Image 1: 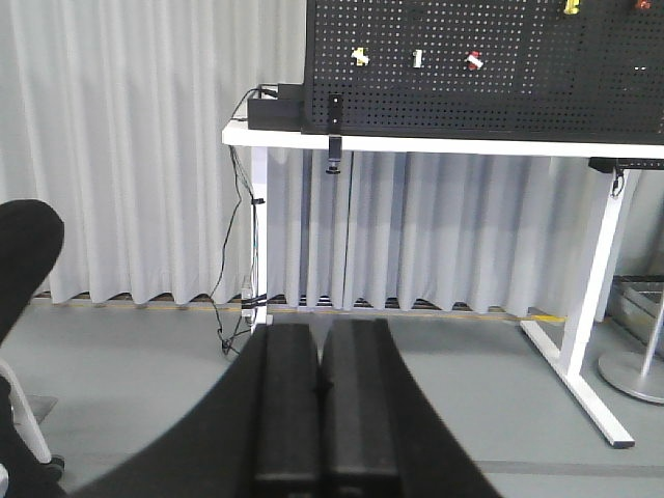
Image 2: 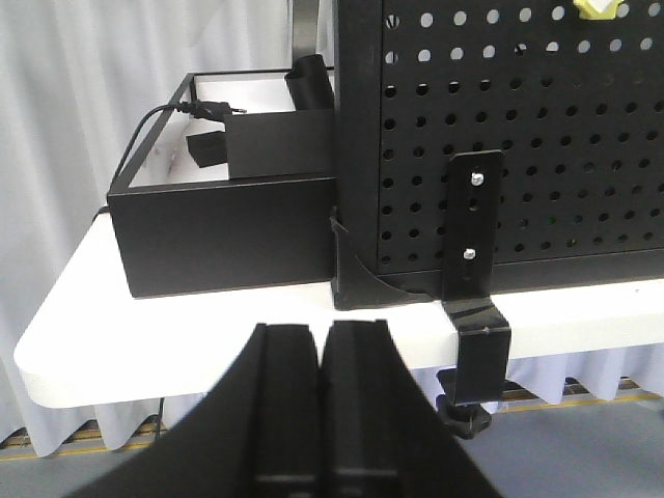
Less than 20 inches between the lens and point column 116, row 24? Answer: no
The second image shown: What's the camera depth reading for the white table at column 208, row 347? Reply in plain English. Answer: From the lens, the white table at column 208, row 347 is about 11.4 inches away.
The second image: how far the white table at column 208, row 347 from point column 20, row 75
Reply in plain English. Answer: A string stretched from the white table at column 208, row 347 to point column 20, row 75 would measure 32.6 inches.
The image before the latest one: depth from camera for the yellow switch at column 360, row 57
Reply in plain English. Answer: As far as I can tell, the yellow switch at column 360, row 57 is 44.2 inches from the camera.
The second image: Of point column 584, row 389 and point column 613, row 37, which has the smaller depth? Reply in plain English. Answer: Depth-wise, of point column 584, row 389 and point column 613, row 37, the nearer is point column 613, row 37.
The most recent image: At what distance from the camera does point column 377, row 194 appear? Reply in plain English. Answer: Point column 377, row 194 has a depth from the camera of 10.8 inches.
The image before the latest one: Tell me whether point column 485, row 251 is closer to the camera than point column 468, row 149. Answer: no
